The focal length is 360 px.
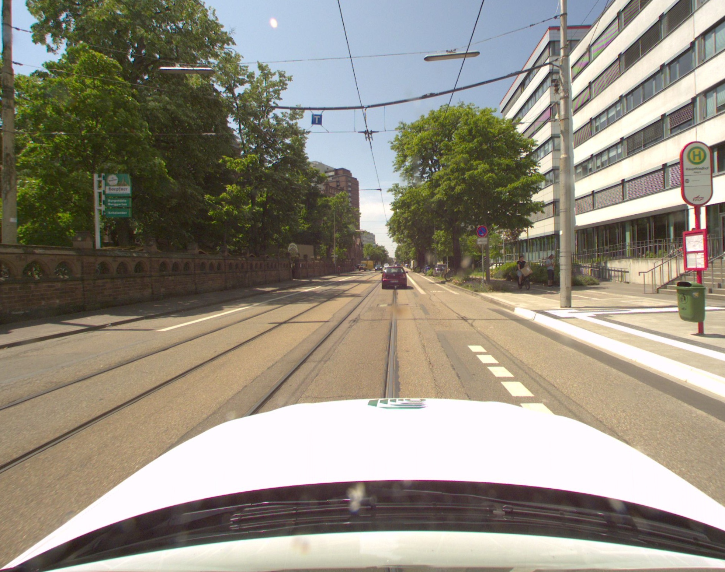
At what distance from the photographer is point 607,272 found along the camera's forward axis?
66.6 feet

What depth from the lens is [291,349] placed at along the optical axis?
6813 mm

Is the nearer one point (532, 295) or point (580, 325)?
point (580, 325)

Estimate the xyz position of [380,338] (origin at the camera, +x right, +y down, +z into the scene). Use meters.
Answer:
(0.39, 1.04, 7.40)

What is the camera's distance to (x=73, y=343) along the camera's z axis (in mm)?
8670

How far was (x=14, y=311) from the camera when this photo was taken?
37.4ft

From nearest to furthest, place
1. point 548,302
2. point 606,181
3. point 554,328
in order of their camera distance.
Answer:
1. point 554,328
2. point 548,302
3. point 606,181

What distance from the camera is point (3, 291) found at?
11.1m

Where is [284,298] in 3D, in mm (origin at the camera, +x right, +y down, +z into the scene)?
(-3759, 562, 18162)

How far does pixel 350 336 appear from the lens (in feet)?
25.5

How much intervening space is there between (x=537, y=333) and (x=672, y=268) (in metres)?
12.9

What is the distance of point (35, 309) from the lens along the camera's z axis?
12.0 m

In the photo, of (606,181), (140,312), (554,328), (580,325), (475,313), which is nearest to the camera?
(580,325)

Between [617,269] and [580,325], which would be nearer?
[580,325]

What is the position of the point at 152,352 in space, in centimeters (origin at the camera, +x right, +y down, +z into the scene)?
(-387, 119, 712)

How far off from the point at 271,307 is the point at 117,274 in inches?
260

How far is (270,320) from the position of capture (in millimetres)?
10680

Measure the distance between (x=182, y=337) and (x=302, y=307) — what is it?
554 cm

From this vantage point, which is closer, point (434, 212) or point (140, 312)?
point (140, 312)

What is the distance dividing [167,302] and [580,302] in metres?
17.1

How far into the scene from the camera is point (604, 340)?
642 cm

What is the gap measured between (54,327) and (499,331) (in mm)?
11818

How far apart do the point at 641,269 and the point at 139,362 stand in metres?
21.2
